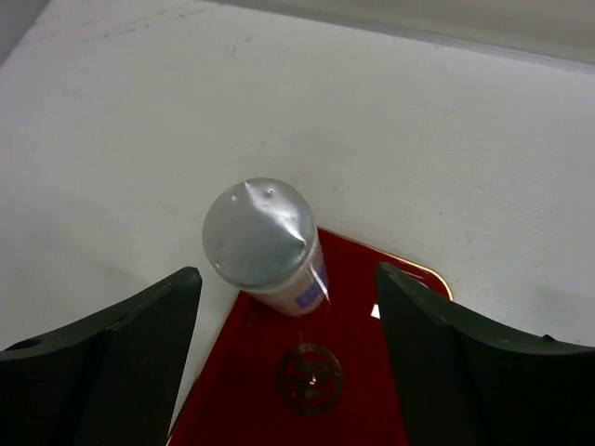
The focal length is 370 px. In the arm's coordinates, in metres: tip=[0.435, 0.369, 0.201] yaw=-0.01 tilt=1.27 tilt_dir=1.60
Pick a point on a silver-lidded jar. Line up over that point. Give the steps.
Silver-lidded jar: at (261, 245)
Where the gripper would land: (296, 289)
Gap right in the picture ≈ -0.015 m
Gap up in the picture ≈ 0.020 m
Picture right, in the arm's axes = (cos(yaw), sin(yaw)) = (cos(-0.01), sin(-0.01)) = (1.000, -0.010)
Picture up, in the arm's axes = (-sin(yaw), cos(yaw)) = (0.010, 1.000)
Move = gap right × picture right + gap up × picture up = -0.015 × (1.000, -0.010) + 0.020 × (0.010, 1.000) = (-0.015, 0.020) m
Target = tip + move = (0.435, 0.369) + (-0.015, 0.020) = (0.420, 0.389) m
Distance to move = √((-0.015)² + 0.020²) = 0.025 m
Lined up already (within 0.02 m)? 0.025 ≥ 0.02, so no
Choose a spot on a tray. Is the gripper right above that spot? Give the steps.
Tray: at (307, 380)
Where the gripper would land: (296, 289)
Gap right in the picture ≈ -0.009 m, after correcting for the viewing angle (in raw pixels, the point is right of the landing spot)
Gap up in the picture ≈ -0.042 m
Picture right, in the arm's axes = (cos(yaw), sin(yaw)) = (cos(-0.01), sin(-0.01)) = (1.000, -0.010)
Picture up, in the arm's axes = (-sin(yaw), cos(yaw)) = (0.010, 1.000)
Move = gap right × picture right + gap up × picture up = -0.009 × (1.000, -0.010) + (-0.042) × (0.010, 1.000) = (-0.009, -0.042) m
Target = tip + move = (0.435, 0.369) + (-0.009, -0.042) = (0.426, 0.327) m
Distance to move = √((-0.009)² + (-0.042)²) = 0.043 m
Lined up (within 0.02 m)? 0.043 ≥ 0.02, so no
